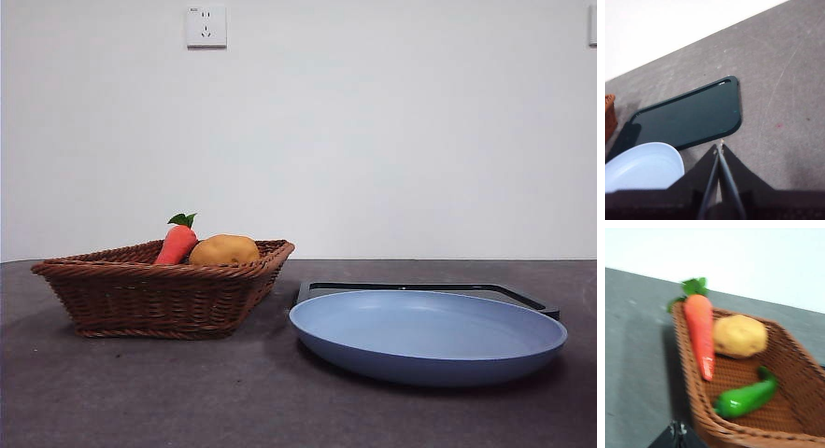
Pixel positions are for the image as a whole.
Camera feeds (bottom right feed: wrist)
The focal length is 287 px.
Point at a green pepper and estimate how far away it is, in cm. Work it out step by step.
Location: (747, 399)
Opposite edges: (741, 387), (755, 409)
Apparent size = √((755 - 741)² + (409 - 387)²) = 26 px
Real size ≈ 2.9 cm
Distance = focal length · real size / apparent size = 287 · 2.9 / 26 = 32.0 cm
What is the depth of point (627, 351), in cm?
40.4
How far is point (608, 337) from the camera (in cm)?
42.2
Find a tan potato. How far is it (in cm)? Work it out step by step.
Location: (741, 335)
Opposite edges: (741, 315), (741, 356)
Apparent size = 356 - 315 = 41 px
Real size ≈ 6.2 cm
Distance = focal length · real size / apparent size = 287 · 6.2 / 41 = 43.4 cm
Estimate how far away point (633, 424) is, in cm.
29.4
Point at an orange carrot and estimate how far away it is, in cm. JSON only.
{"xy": [700, 334], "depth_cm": 39.1}
